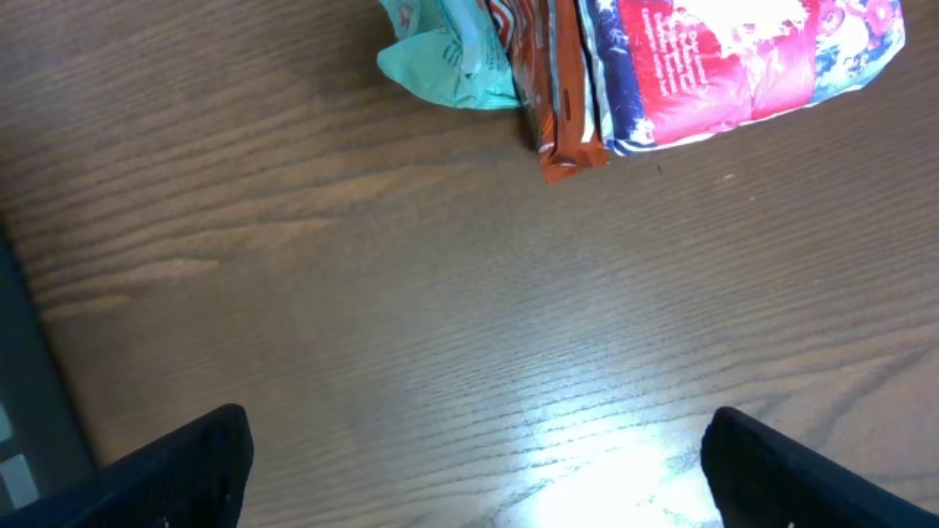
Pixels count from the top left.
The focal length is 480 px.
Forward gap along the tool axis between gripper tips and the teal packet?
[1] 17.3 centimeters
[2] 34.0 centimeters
1
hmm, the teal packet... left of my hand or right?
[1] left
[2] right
1
